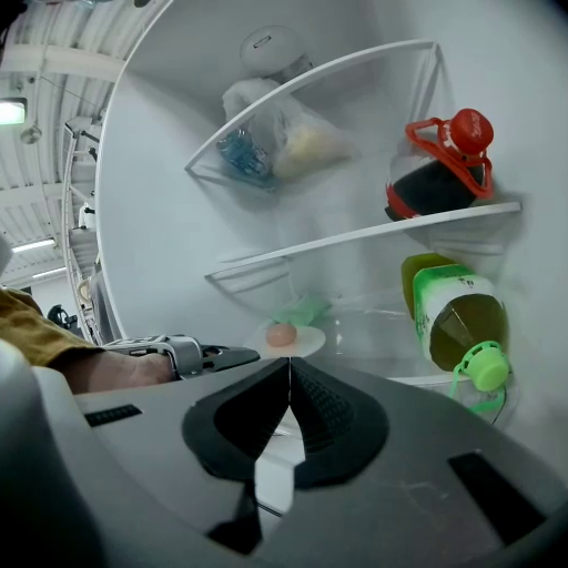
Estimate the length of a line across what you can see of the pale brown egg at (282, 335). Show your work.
Physical size: about 5.7 cm
Edge pixels: (265, 335), (296, 335)
Size in the image = 296 - 265 = 31 px
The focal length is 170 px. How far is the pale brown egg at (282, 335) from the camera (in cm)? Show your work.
Depth = focal length * physical size / size in the image = 170 * 5.7 / 31 = 31.3 cm
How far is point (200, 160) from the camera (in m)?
0.267
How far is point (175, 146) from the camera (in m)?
0.220
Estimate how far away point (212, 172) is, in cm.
29.3
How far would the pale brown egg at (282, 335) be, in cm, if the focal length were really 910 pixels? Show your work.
Depth = focal length * physical size / size in the image = 910 * 5.7 / 31 = 167.3 cm
